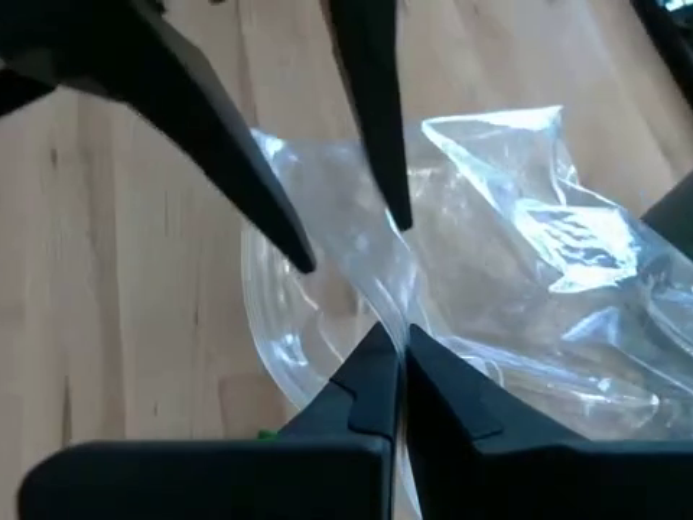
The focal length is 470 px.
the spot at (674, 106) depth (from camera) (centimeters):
38.2
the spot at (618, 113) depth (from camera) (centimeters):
36.6
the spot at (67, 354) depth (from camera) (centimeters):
22.8
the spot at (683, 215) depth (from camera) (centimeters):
23.6
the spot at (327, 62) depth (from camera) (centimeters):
33.0
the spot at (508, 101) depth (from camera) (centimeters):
34.9
